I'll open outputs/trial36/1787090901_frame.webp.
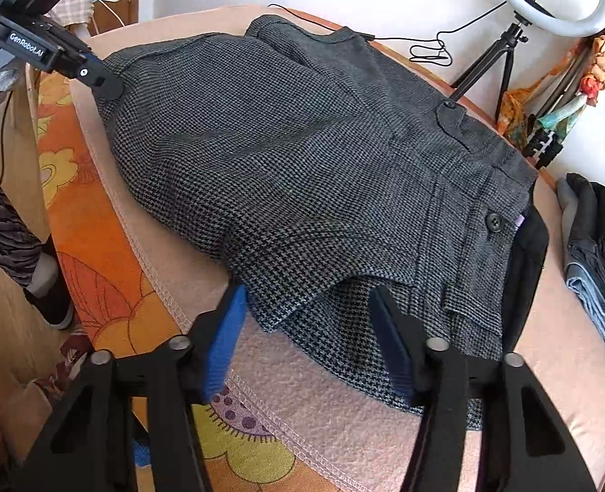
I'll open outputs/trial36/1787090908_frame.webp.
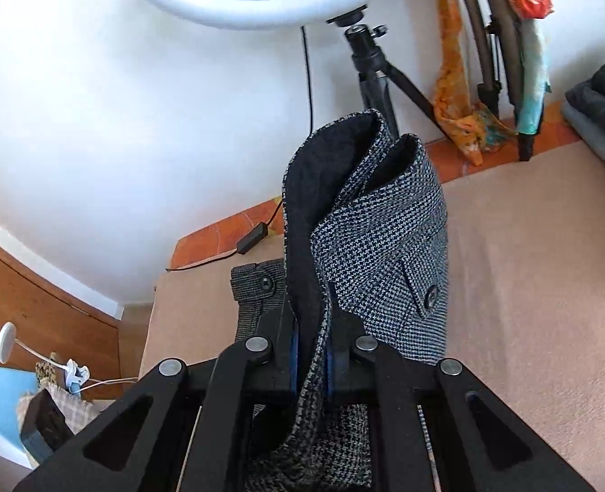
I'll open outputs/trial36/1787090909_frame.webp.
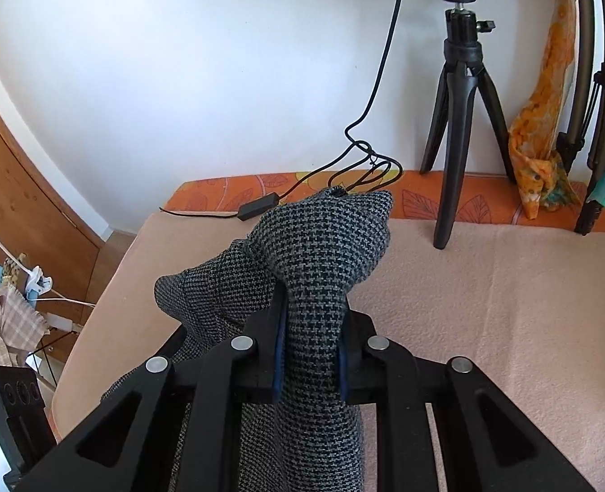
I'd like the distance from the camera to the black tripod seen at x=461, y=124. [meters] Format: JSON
{"value_m": 0.17}

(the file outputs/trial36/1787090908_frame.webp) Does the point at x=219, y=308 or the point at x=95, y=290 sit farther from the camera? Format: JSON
{"value": "point at x=95, y=290"}

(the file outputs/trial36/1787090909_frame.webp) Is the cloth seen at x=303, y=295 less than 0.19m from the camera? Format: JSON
{"value": true}

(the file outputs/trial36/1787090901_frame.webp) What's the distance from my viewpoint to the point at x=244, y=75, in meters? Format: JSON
{"value_m": 0.21}

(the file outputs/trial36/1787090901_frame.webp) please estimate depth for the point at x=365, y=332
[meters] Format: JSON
{"value_m": 0.12}

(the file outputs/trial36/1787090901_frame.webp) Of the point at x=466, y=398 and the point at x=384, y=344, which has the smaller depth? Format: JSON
{"value": "point at x=466, y=398"}

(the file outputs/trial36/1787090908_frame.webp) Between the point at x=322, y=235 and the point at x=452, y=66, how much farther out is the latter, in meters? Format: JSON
{"value_m": 0.12}

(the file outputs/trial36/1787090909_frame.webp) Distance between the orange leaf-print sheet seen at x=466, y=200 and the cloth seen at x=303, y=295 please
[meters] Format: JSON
{"value_m": 0.23}

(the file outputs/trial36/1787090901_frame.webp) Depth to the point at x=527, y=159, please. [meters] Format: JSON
{"value_m": 0.37}

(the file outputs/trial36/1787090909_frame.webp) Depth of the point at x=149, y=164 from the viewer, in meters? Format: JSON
{"value_m": 0.53}

